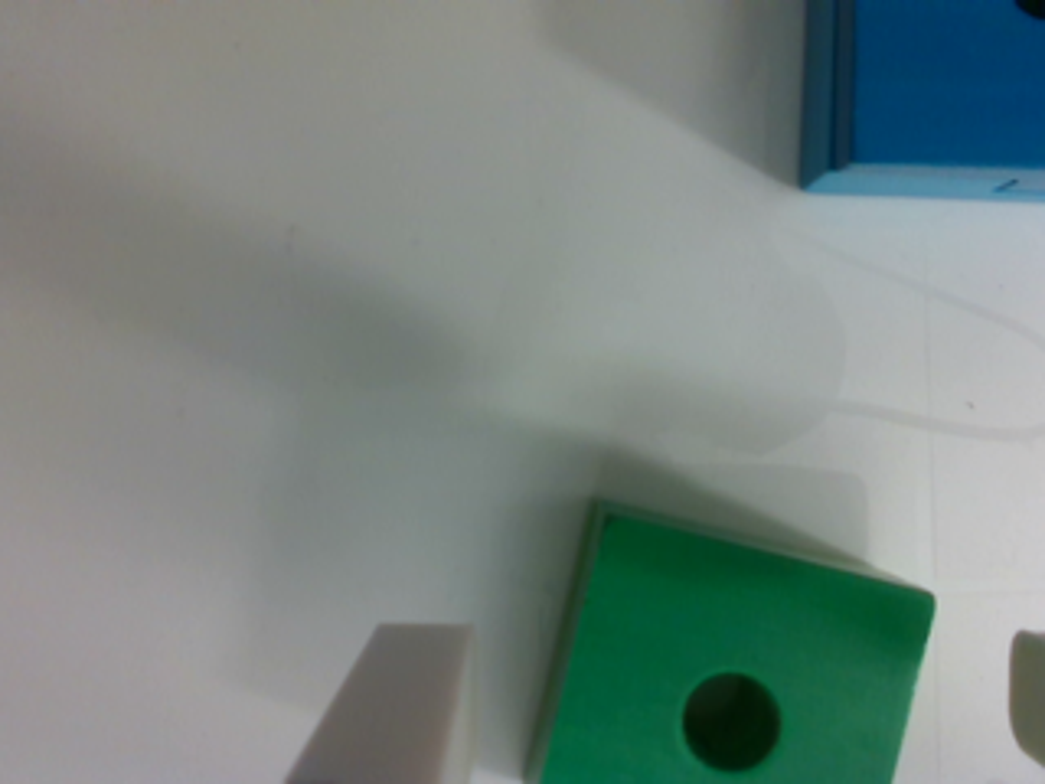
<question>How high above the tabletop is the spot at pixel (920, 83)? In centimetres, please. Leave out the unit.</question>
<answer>2.7</answer>
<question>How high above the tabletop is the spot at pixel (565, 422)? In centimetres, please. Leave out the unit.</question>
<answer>0.0</answer>
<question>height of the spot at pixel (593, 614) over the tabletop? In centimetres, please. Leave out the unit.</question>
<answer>2.7</answer>
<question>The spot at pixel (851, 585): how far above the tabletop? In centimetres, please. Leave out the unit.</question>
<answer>2.8</answer>
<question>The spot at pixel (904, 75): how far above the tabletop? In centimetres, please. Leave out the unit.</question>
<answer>2.7</answer>
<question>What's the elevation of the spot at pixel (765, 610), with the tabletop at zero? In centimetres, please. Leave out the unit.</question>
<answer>2.8</answer>
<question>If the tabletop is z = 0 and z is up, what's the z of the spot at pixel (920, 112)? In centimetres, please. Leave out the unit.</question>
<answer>2.7</answer>
